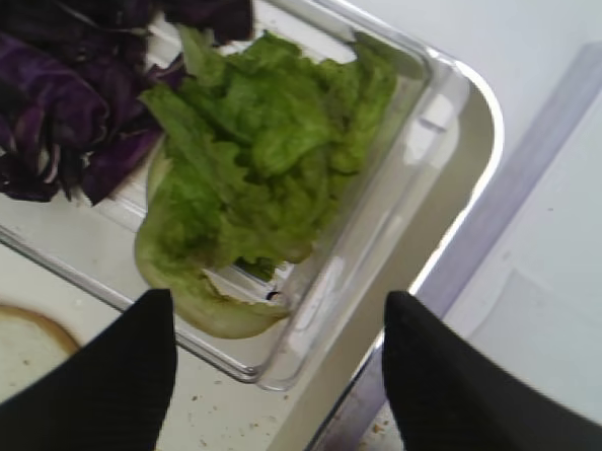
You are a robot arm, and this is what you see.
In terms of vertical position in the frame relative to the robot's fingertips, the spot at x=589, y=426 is further down.
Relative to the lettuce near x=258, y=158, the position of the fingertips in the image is lower.
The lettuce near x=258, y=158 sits 7.6 cm from the gripper's fingertips.
